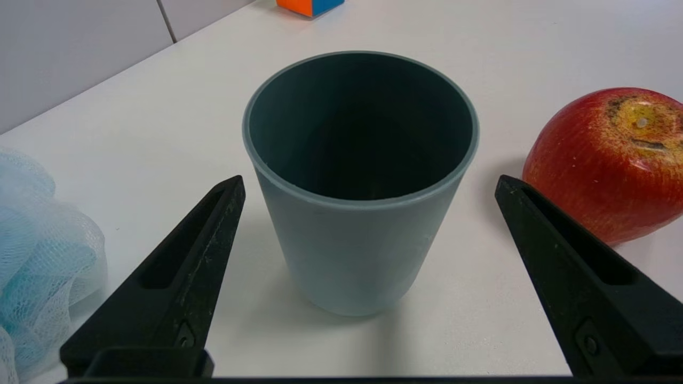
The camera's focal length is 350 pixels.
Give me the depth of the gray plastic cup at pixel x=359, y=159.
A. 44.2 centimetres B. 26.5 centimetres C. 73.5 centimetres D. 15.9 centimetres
D.
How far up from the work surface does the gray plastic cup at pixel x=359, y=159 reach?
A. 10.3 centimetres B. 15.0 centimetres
A.
